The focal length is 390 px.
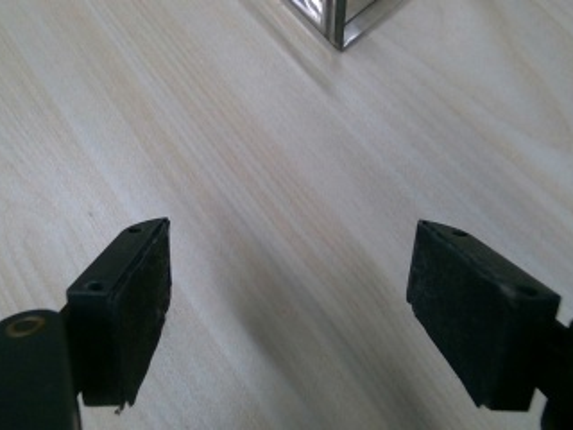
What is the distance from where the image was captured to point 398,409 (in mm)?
125

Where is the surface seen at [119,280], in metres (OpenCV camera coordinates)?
(-0.030, 0.012, 0.067)

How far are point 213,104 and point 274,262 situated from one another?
63 millimetres

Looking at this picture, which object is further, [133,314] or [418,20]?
[418,20]

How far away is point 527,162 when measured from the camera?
137 mm

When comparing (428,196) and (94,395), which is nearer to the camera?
(94,395)

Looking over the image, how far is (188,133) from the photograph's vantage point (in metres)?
0.142

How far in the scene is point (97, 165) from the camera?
0.141 meters

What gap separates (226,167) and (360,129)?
0.049 metres

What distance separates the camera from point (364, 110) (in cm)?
14.1

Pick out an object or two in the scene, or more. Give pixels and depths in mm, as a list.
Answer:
- drawer (339,22): 133 mm

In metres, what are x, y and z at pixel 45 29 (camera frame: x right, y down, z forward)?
(-0.099, -0.077, 0.151)

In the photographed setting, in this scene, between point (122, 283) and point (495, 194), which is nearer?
point (122, 283)

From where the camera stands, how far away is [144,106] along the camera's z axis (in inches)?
5.68

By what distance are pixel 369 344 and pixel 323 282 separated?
0.081 ft

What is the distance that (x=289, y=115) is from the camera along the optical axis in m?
0.142

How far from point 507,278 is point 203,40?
0.428 feet

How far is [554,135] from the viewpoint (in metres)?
0.138
